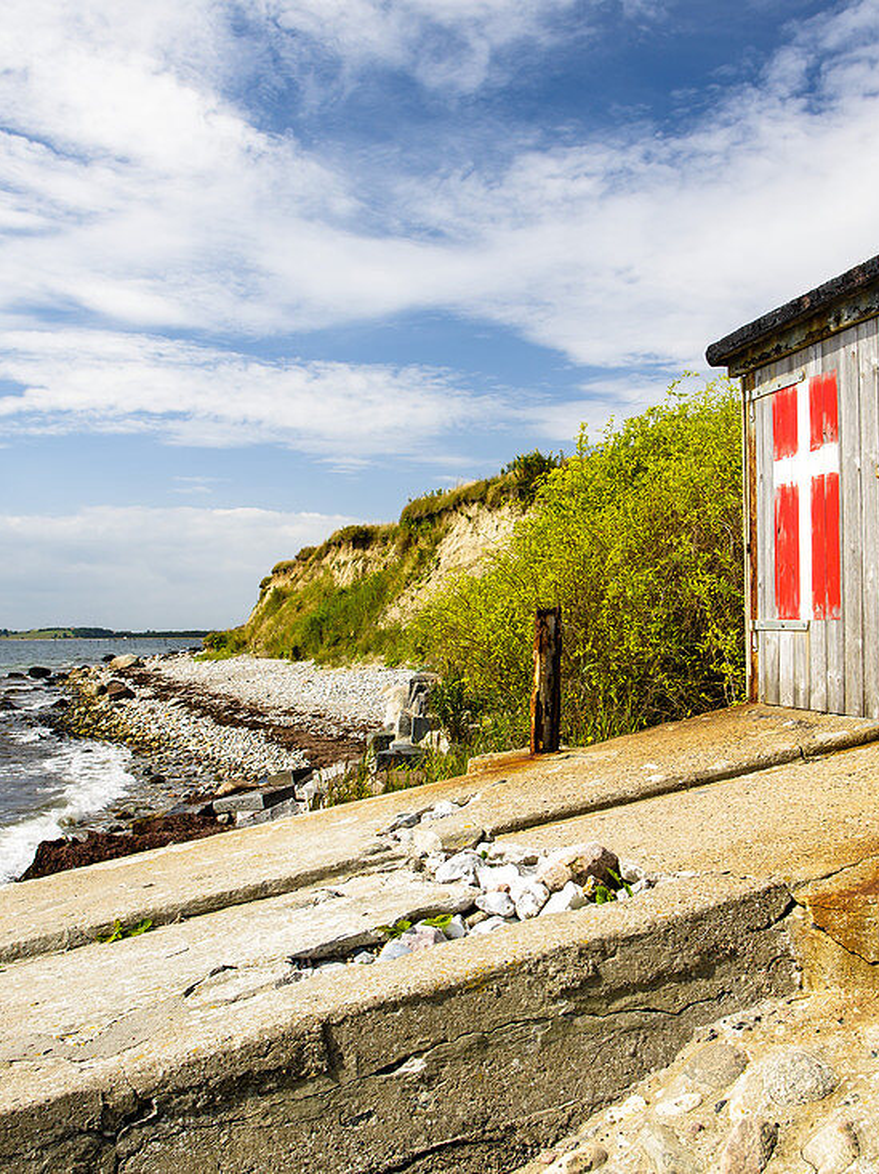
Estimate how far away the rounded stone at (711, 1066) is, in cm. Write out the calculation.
Endpoints: (690, 1054), (736, 1080)
Actual span: about 17.5 cm
Apparent span = sqrt((736 - 690)^2 + (1080 - 1054)^2) = 53 px
Focal length: about 980 px
Depth = focal length * actual span / apparent span = 980 * 17.5 / 53 = 323.6 cm
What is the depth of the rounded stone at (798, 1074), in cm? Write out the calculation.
Endpoints: (759, 1078), (837, 1078)
Actual span: about 24.4 cm
Apparent span = 837 - 759 = 78 px
Depth = focal length * actual span / apparent span = 980 * 24.4 / 78 = 306.6 cm
